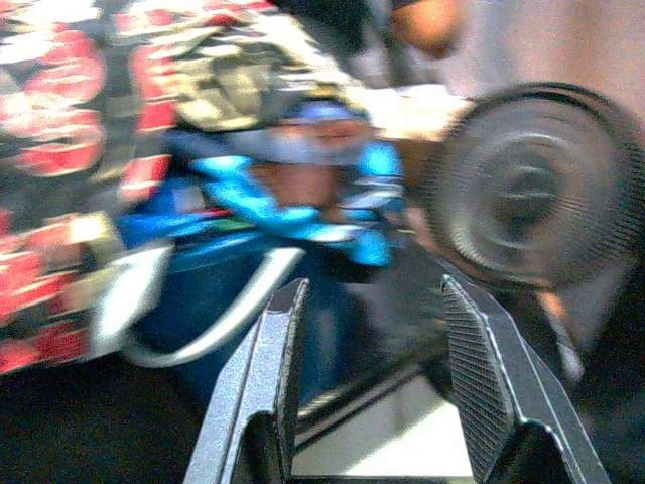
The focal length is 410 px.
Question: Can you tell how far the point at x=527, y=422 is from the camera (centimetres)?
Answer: 6

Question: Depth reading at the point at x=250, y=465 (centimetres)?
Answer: 7

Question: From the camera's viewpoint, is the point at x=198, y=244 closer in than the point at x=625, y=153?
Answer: Yes

